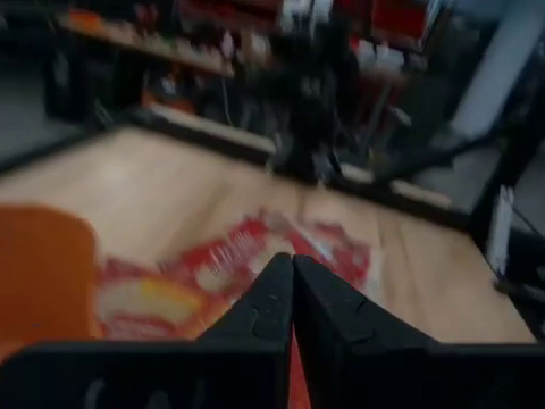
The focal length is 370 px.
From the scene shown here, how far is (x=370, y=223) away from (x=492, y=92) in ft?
14.26

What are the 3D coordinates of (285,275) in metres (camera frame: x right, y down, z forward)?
(0.003, 0.017, 0.087)

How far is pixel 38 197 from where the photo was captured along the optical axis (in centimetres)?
47.2

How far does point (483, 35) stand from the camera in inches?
158.46

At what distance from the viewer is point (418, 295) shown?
52.7 centimetres

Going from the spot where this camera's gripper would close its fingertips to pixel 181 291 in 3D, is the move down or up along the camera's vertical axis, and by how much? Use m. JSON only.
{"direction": "down", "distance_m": 0.066}

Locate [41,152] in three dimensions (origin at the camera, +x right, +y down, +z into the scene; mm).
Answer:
(-356, -80, 553)

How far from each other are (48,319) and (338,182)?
64.1 cm

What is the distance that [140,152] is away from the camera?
693mm

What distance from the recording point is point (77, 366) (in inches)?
1.31

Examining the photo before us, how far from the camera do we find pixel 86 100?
10.317ft

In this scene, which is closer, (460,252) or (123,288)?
(123,288)

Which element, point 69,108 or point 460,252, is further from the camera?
point 69,108

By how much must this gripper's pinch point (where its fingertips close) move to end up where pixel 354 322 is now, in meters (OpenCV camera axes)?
(0.008, 0.001, -0.044)

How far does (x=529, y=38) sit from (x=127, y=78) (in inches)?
161.45

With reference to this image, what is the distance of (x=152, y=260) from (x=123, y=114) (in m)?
0.50

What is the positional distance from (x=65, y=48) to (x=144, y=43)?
64.6 cm

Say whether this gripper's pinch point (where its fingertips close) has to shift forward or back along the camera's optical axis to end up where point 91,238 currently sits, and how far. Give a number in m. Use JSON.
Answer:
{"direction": "forward", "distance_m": 0.140}

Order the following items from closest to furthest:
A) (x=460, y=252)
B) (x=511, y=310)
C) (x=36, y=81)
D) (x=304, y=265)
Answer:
1. (x=304, y=265)
2. (x=511, y=310)
3. (x=460, y=252)
4. (x=36, y=81)

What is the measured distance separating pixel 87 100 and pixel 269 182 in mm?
3005

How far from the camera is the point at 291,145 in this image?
73.8 cm

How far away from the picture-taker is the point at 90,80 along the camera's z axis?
3071 millimetres

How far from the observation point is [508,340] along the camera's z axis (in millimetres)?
494

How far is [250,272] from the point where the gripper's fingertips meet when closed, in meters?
0.29

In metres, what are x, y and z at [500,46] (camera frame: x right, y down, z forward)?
(2.469, -1.720, 4.041)

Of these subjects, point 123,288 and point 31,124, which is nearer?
point 123,288

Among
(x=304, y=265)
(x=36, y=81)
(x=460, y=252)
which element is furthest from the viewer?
(x=36, y=81)
